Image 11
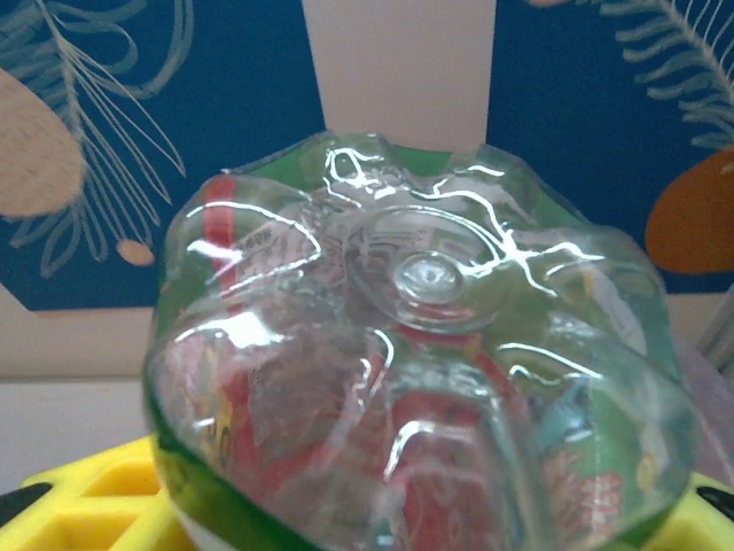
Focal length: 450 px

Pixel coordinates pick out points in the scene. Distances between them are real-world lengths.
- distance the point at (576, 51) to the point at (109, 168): 15 inches.
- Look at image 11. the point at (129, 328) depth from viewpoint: 22 inches.
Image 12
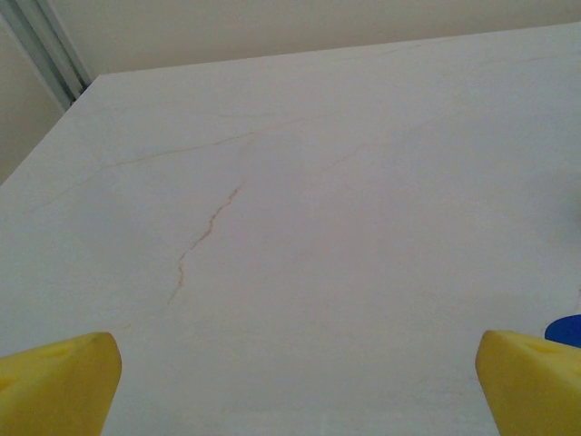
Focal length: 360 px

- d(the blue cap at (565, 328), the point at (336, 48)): 14 inches.
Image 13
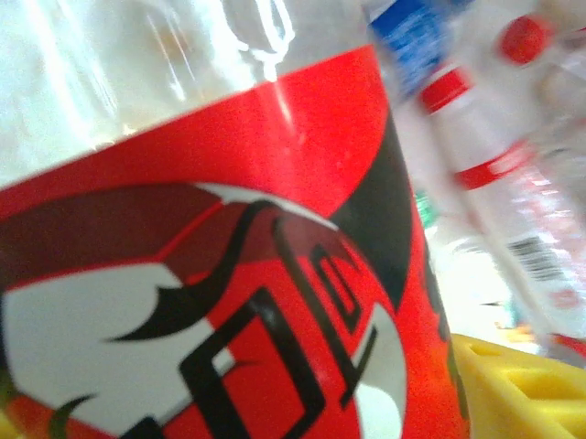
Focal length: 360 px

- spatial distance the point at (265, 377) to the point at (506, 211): 9 inches.
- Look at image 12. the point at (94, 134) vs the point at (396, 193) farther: The point at (94, 134).
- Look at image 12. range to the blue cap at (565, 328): 6 inches.
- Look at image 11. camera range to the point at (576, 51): 12 inches.
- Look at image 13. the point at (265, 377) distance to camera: 2 inches.
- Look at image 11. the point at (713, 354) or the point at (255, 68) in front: The point at (255, 68).
